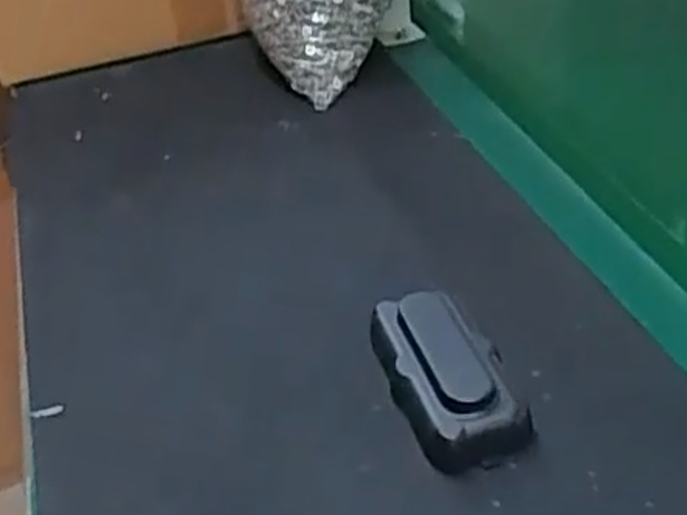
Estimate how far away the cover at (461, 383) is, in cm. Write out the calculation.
Edge pixels: (400, 297), (492, 459)
Real size ≈ 8.9 cm
Size in the image = √((492 - 400)² + (459 - 297)²) = 186 px
Focal length ≈ 950 px
Distance from the camera = focal length · real size / size in the image = 950 · 8.9 / 186 = 45.5 cm
